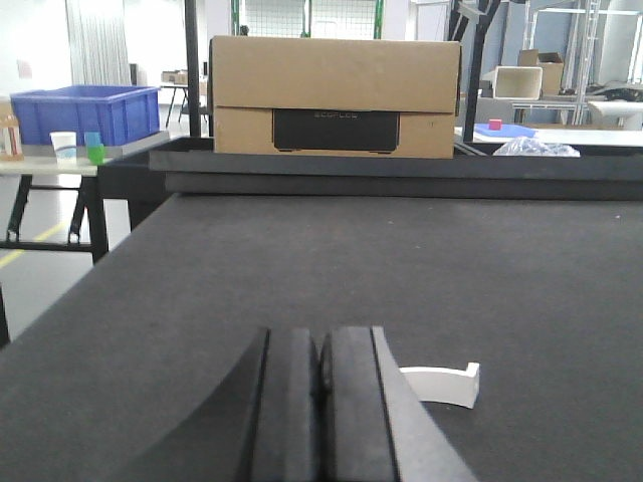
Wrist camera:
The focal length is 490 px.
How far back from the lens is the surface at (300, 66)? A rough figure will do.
That's 36 inches.
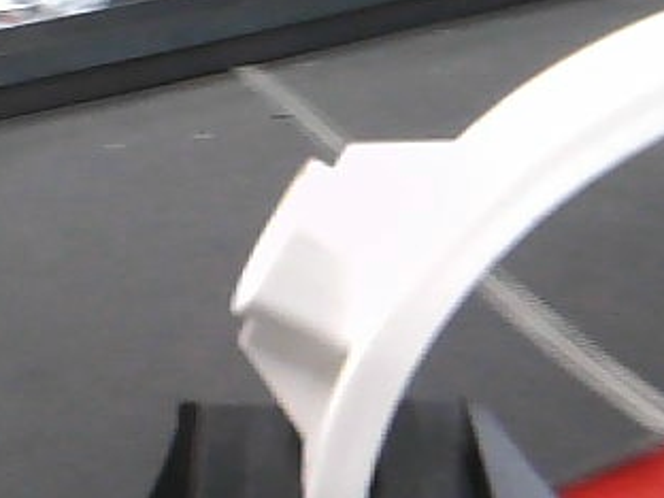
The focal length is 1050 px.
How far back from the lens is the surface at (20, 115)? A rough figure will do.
That's 49 inches.
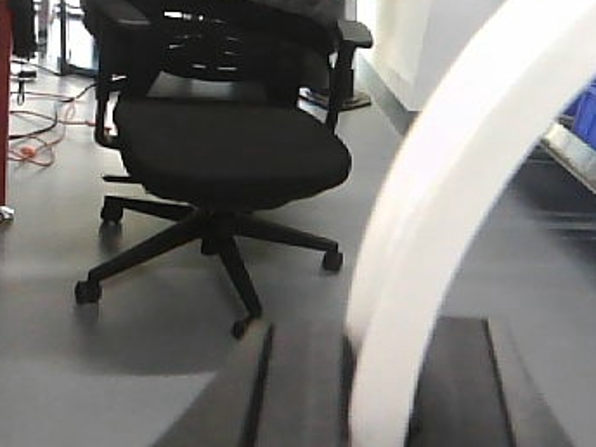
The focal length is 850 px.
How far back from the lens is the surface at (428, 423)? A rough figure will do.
That's 3 inches.
